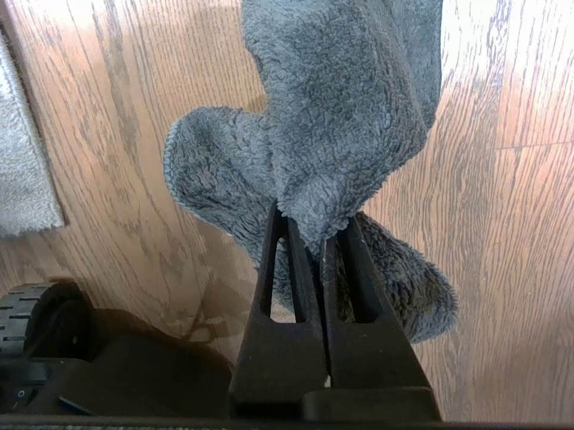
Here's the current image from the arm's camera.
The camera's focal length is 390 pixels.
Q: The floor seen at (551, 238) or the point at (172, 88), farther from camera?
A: floor seen at (551, 238)
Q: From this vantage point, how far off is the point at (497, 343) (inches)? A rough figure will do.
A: 23
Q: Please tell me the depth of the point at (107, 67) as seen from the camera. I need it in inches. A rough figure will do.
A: 16
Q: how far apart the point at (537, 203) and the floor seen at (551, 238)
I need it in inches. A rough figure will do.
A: 2
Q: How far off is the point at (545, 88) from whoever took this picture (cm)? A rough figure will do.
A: 43
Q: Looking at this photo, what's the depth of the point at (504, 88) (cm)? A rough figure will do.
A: 43
